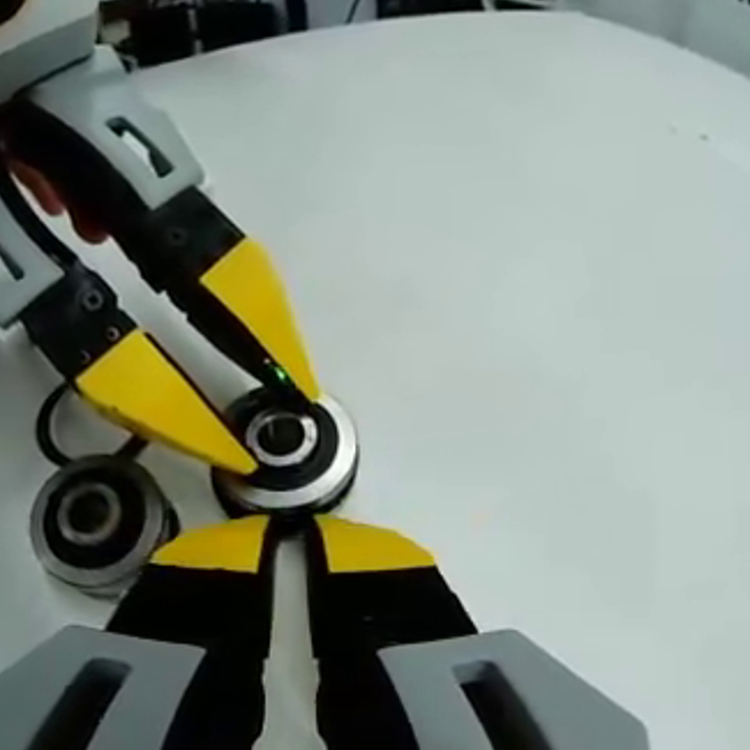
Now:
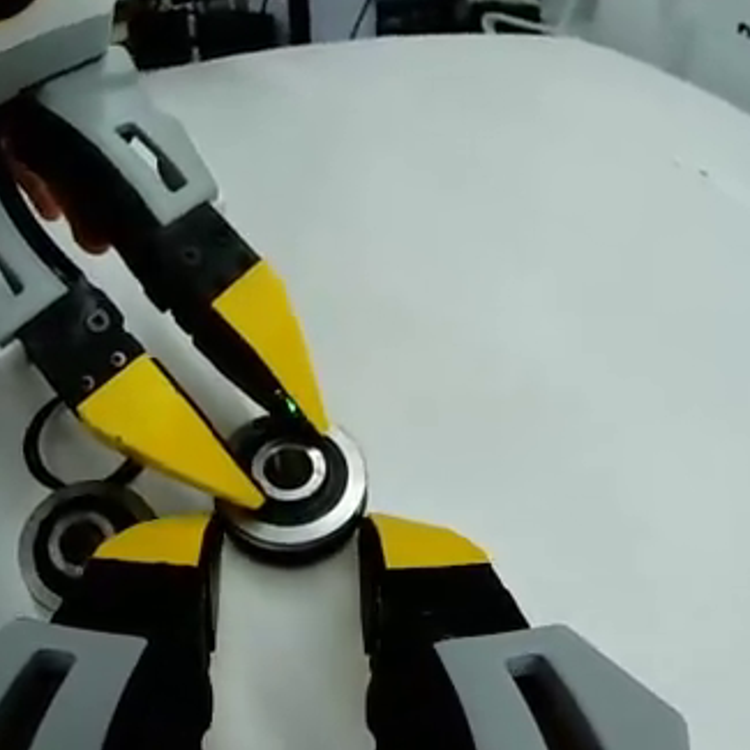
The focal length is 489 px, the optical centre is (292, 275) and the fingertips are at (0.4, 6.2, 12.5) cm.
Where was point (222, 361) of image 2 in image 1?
[215, 336]
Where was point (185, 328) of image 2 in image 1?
[180, 307]
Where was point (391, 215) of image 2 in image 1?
[382, 193]
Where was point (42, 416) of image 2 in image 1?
[52, 401]
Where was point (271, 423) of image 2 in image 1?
[264, 393]
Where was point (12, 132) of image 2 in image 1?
[10, 134]
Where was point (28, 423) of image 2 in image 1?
[39, 408]
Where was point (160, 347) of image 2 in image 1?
[154, 324]
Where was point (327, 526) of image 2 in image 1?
[319, 490]
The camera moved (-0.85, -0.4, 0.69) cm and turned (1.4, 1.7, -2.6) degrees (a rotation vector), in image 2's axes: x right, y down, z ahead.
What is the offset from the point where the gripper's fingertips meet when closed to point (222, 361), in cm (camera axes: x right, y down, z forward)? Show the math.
Match in image 1: (215, 336)
Lens distortion: small
Corrected for the turn = (215, 336) rotated by (-1.4, -1.7, 2.6) degrees = (197, 345)
Parallax in x = 197 - 222 = -25 px
Pixels from centre = 197 - 292 = -95 px
Depth = (focal length * move right - pixels from centre * move ahead) / parallax = (489 * (-0.85) - (-95) * 0.69) / (-25) = (-415.65 - (-65.55)) / (-25) = -350.1 / (-25) = 14.0 cm
Right of the camera = (x - centre x) * depth / focal length = (222 - 292) * 14.0 / 489 = -2.0 cm
Down from the camera = (y - centre y) * depth / focal length = (361 - 275) * 14.0 / 489 = 2.5 cm
Offset = (right, down, depth) - fingertips = (-2.0, 2.5, 14.0) - (0.4, 6.2, 12.5) = (-2.4, -3.7, 1.5) cm
Between the fingers? no
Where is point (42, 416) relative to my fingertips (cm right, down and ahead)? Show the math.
Match in image 1: (52, 401)
Lens distortion: too large to triangulate
Depth by eye: about 15.5 cm
Right of the camera: about -9.0 cm
Down from the camera: about 5.1 cm
Offset = (right, down, depth) - fingertips = (-9.0, 5.1, 15.5) - (0.4, 6.2, 12.5) = (-9.4, -1.1, 3.0) cm
Between the fingers? no
